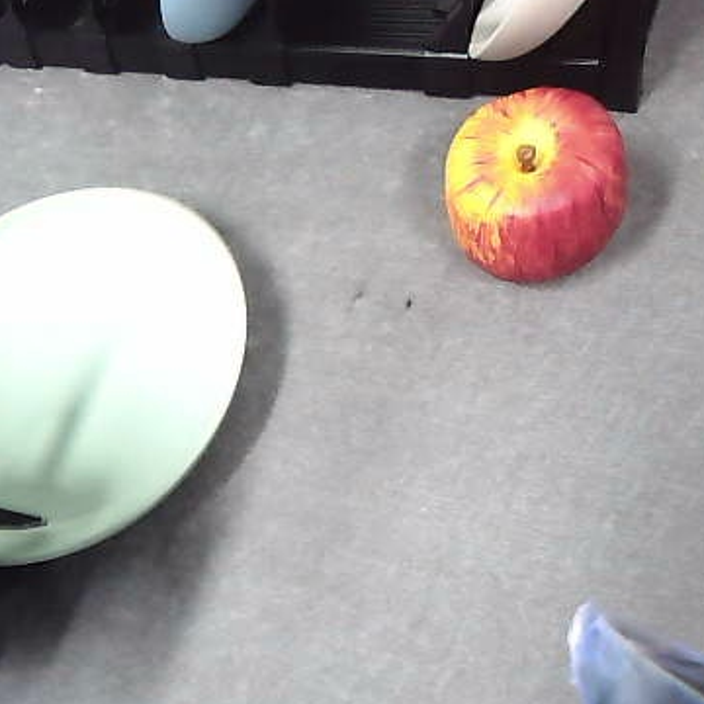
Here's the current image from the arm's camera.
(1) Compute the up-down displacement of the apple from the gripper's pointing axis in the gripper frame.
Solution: 4.9 centimetres up in the wrist view.
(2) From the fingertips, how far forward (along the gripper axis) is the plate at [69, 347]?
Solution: Looks like 32.0 centimetres.
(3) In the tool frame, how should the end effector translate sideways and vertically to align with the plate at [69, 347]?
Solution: Go 10.4 centimetres left and 3.5 centimetres down.
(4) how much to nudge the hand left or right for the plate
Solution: Just about 10.4 centimetres left.
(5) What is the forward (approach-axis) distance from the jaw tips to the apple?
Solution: 23.2 centimetres or so.
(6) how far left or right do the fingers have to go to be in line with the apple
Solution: Probably 9.8 centimetres right.
